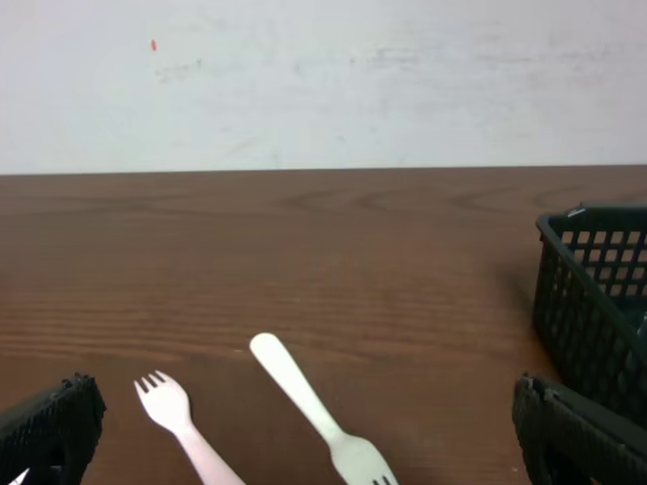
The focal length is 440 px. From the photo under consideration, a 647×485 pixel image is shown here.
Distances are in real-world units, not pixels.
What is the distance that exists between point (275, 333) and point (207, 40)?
0.36 m

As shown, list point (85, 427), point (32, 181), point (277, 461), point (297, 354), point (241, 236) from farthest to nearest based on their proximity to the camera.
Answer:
point (32, 181), point (241, 236), point (297, 354), point (277, 461), point (85, 427)

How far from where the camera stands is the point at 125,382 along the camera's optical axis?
0.996ft

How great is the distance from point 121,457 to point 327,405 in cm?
12.9

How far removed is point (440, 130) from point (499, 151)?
0.295 ft

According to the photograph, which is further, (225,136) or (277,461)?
(225,136)

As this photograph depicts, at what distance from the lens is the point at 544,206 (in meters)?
0.53

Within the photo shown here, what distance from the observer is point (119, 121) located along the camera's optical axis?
1.854 ft

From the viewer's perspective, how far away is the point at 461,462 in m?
0.26

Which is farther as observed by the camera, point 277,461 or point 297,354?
point 297,354

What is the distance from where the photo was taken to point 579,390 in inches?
11.22

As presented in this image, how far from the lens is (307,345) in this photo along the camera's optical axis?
0.34 meters

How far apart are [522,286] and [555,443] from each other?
0.34 metres

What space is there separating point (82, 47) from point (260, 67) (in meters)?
0.21

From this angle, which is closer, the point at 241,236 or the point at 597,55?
the point at 241,236

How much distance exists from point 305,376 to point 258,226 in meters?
0.22

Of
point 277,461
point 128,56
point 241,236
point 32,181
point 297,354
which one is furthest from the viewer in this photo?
point 32,181

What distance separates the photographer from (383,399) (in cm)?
29.4

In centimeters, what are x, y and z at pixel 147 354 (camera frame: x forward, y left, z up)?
(32.6, 13.3, -8.5)

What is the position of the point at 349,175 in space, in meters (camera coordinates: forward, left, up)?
(0.604, -0.034, 0.091)

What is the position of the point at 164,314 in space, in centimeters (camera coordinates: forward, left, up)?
(36.5, 13.4, -6.0)

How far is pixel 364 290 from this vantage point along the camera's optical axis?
393 millimetres

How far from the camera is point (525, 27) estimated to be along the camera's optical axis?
0.52 metres
